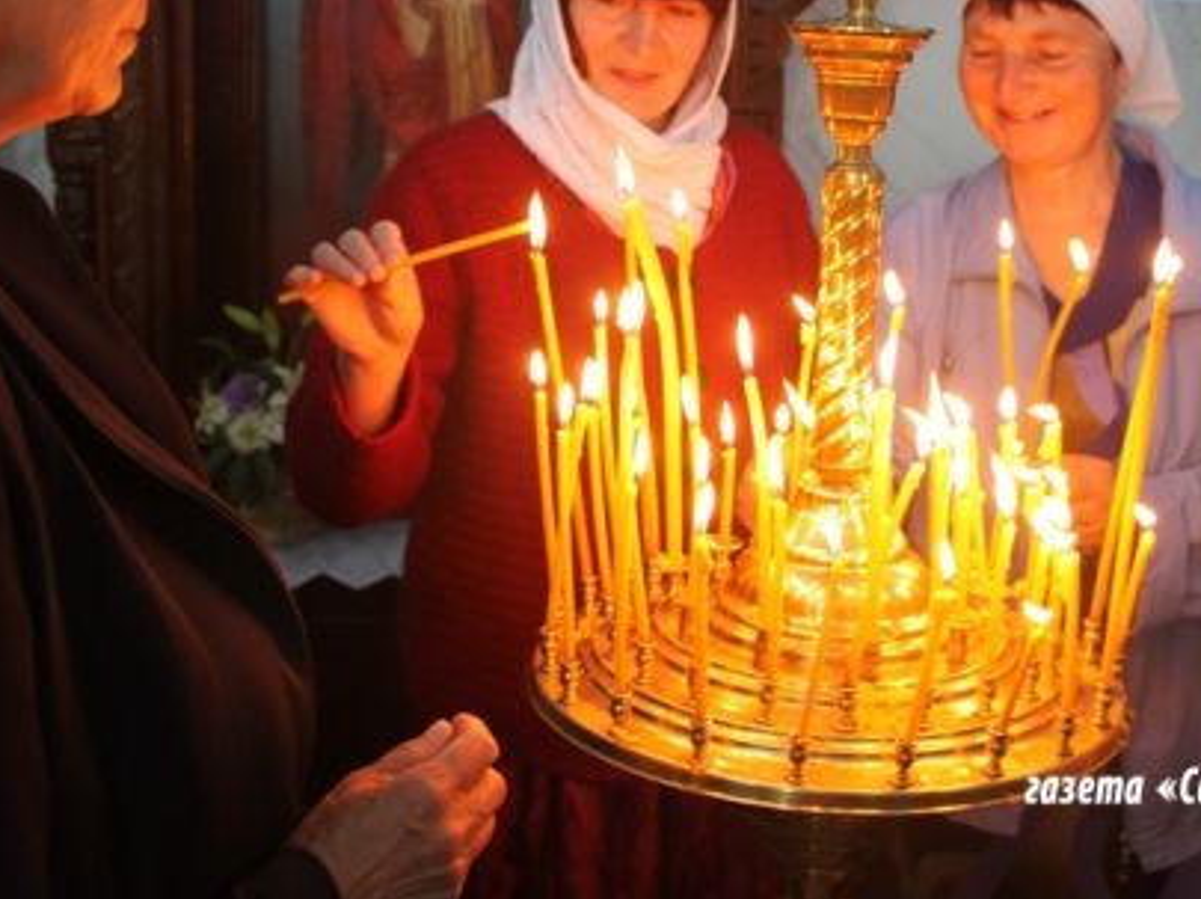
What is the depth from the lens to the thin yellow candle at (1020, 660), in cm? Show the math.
Edge pixels: (1035, 603), (1006, 732)
Actual size across the line of sight ~ 10.0 cm
Size in the image = sqrt((1035 - 1006)**2 + (732 - 603)**2) = 132 px
Focal length ~ 1530 px
Depth = focal length * actual size / size in the image = 1530 * 10.0 / 132 = 115.9 cm
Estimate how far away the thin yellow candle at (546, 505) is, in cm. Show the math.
Edge pixels: (534, 349), (551, 616)
Actual size across the line of sight ~ 23.4 cm
Size in the image = sqrt((551 - 534)**2 + (616 - 349)**2) = 268 px
Depth = focal length * actual size / size in the image = 1530 * 23.4 / 268 = 133.6 cm
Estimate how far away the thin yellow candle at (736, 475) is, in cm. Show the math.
Edge pixels: (731, 402), (740, 532)
Actual size across the line of sight ~ 11.1 cm
Size in the image = sqrt((740 - 731)**2 + (532 - 402)**2) = 130 px
Depth = focal length * actual size / size in the image = 1530 * 11.1 / 130 = 130.6 cm
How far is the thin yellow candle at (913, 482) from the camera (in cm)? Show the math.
Edge pixels: (918, 442), (902, 533)
Actual size across the line of sight ~ 7.3 cm
Size in the image = sqrt((918 - 902)**2 + (533 - 442)**2) = 92 px
Depth = focal length * actual size / size in the image = 1530 * 7.3 / 92 = 121.4 cm
